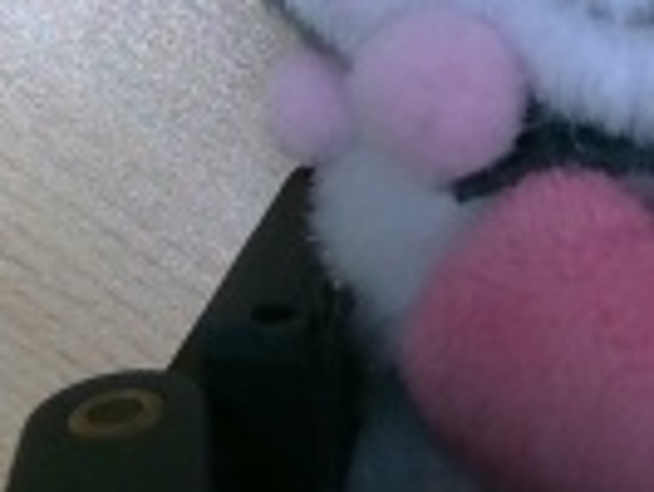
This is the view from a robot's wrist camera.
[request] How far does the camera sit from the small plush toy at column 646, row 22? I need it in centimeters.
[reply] 5.0 centimeters.
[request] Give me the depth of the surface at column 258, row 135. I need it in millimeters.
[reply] 111 millimeters.
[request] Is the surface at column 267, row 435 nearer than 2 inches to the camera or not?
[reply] No.
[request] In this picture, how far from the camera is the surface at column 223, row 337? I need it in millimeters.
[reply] 74 millimeters.
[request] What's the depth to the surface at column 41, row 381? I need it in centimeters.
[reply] 12.4 centimeters.
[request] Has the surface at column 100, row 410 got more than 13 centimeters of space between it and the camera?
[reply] No.
